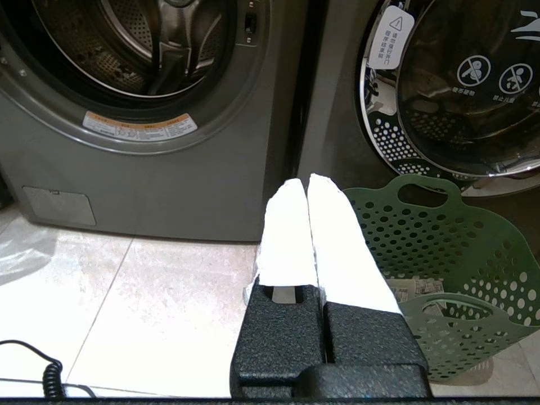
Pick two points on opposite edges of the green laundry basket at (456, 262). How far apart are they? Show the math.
Real span ~ 36.2 cm
Endpoints: (416, 175), (498, 351)
Span in the image = sqrt((498 - 416)**2 + (351 - 175)**2) = 194 px
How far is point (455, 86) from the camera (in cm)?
65.9
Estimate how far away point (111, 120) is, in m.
0.786
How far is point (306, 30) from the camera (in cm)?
67.0
